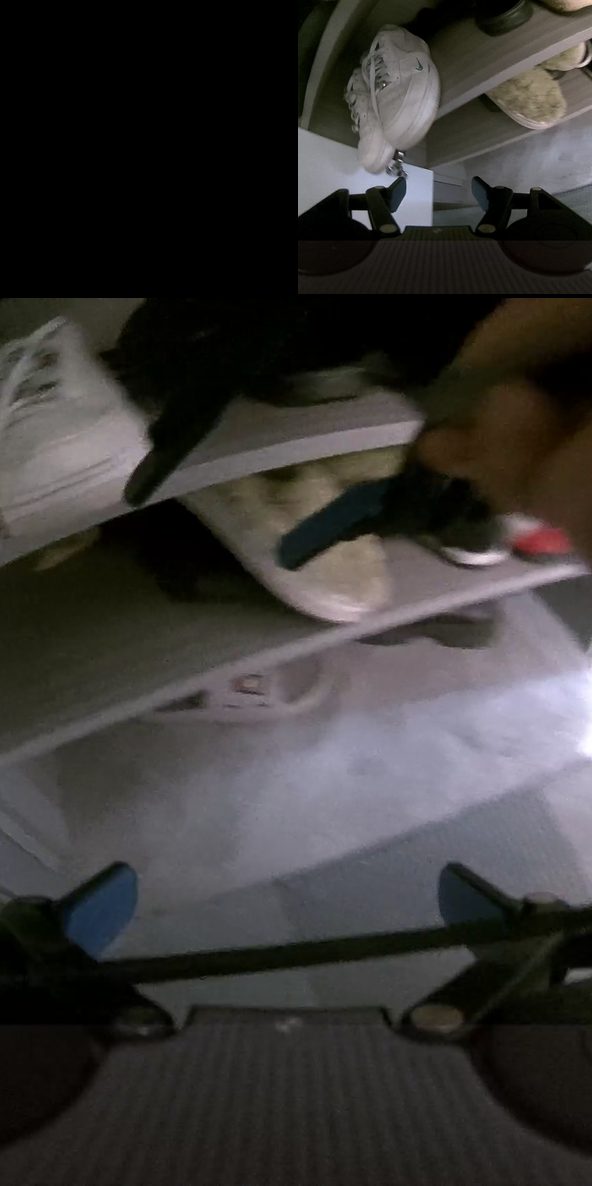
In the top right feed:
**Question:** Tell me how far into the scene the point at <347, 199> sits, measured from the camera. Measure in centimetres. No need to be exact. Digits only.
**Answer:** 7

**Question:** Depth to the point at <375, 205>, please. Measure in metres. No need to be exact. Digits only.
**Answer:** 0.07

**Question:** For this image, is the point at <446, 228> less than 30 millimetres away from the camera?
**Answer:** No

